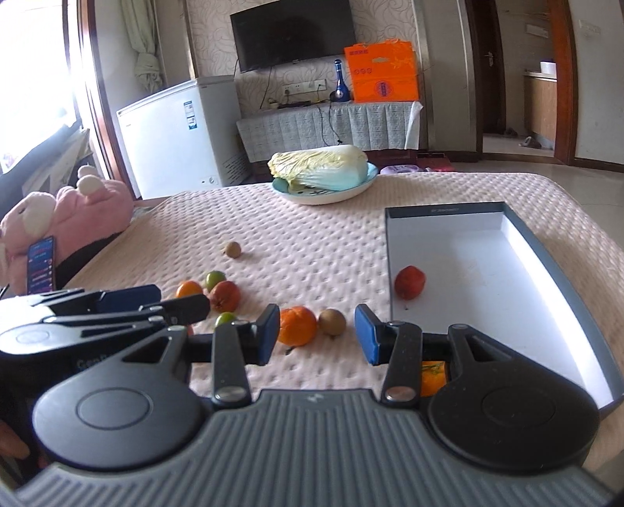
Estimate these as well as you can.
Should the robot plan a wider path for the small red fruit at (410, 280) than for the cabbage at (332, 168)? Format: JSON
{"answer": "no"}

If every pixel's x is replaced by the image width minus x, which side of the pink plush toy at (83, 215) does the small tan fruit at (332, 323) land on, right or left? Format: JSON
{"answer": "left"}

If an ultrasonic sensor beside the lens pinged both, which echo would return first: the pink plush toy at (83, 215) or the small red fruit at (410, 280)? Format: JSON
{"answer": "the small red fruit"}

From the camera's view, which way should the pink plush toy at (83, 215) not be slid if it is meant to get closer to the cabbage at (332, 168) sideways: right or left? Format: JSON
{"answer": "left"}

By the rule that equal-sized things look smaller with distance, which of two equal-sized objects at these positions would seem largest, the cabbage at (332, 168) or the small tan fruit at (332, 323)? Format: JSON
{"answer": "the small tan fruit"}

